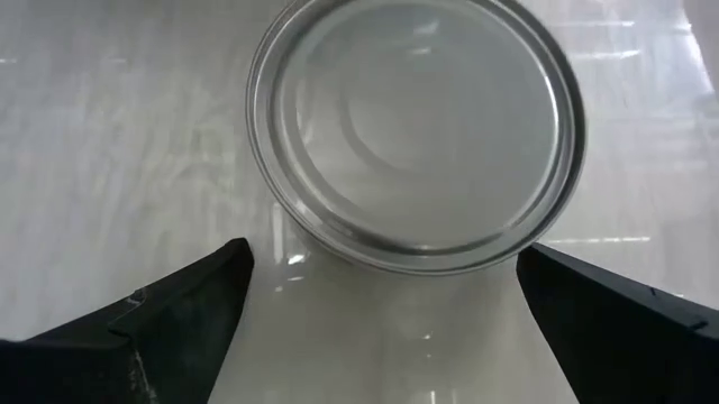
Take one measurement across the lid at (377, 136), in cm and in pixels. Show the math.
Physical size ≈ 8.0 cm
Endpoints: (251, 136), (583, 136)
Size in pixels = 583 - 251 = 332 px
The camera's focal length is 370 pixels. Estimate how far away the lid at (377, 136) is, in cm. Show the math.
Distance = focal length · physical size / size in pixels = 370 · 8.0 / 332 = 8.9 cm
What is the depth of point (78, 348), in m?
0.049
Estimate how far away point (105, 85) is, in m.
0.119
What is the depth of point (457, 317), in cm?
11.1
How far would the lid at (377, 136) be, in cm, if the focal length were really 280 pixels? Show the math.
Distance = focal length · physical size / size in pixels = 280 · 8.0 / 332 = 6.7 cm
